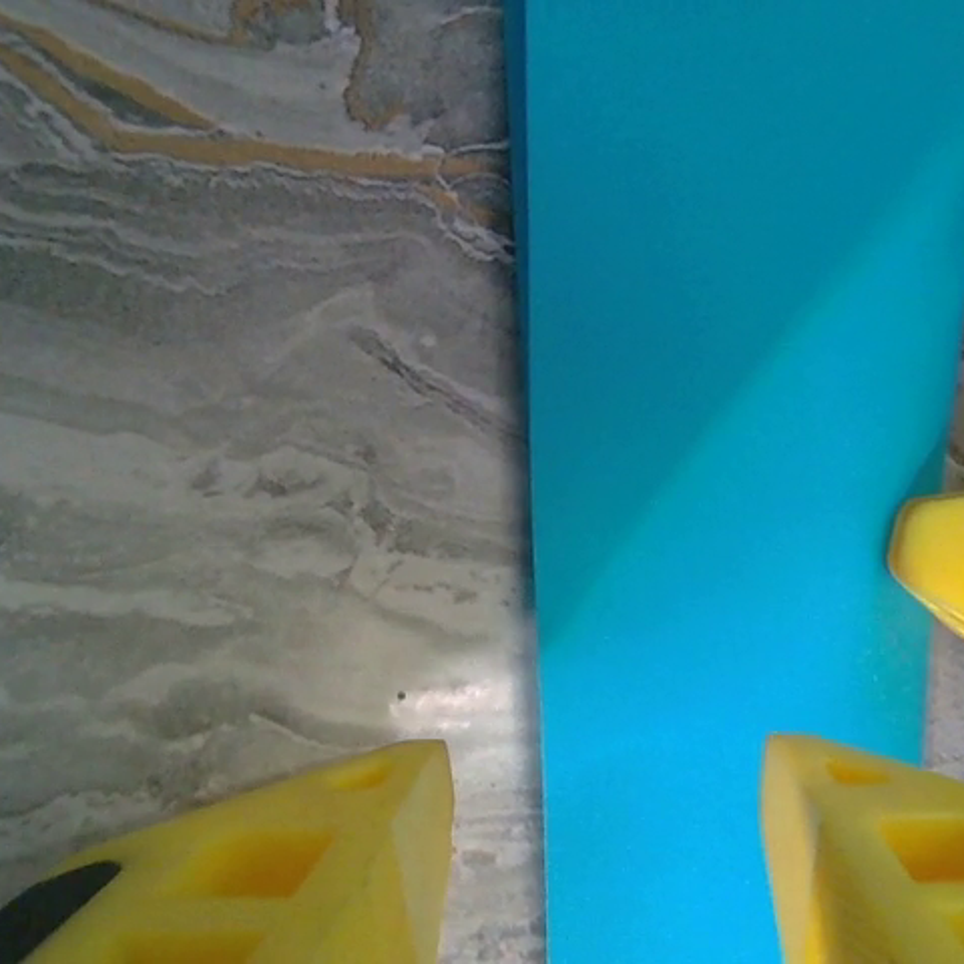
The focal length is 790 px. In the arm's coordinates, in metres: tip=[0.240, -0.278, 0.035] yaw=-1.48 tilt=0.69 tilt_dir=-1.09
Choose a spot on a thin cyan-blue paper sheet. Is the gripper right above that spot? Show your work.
Thin cyan-blue paper sheet: at (748, 179)
Spot straight below the gripper: (512, 713)
Offset right in the picture: about 0.040 m
Offset up in the picture: about 0.073 m
Picture right, in the arm's axes = (cos(yaw), sin(yaw)) = (cos(-1.48), sin(-1.48)) = (0.091, -0.996)
Picture up, in the arm's axes = (-sin(yaw), cos(yaw)) = (0.996, 0.091)
Move = offset right * picture right + offset up * picture up = 0.040 * (0.091, -0.996) + 0.073 * (0.996, 0.091) = (0.076, -0.033) m
Target = tip + move = (0.240, -0.278) + (0.076, -0.033) = (0.316, -0.311) m
Distance to move = sqrt(0.076^2 + (-0.033)^2) = 0.083 m
Lined up (within 0.02 m)? 0.083 >= 0.02, so no
